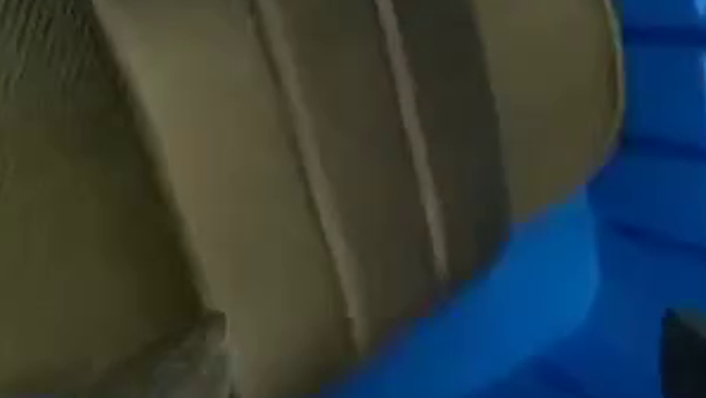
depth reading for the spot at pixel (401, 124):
16.6 cm
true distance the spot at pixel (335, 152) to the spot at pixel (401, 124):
1.7 cm
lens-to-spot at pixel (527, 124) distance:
18.9 cm
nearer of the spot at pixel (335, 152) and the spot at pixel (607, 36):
the spot at pixel (335, 152)
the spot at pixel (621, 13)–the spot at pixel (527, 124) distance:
4.3 cm
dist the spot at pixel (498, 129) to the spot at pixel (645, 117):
5.2 cm
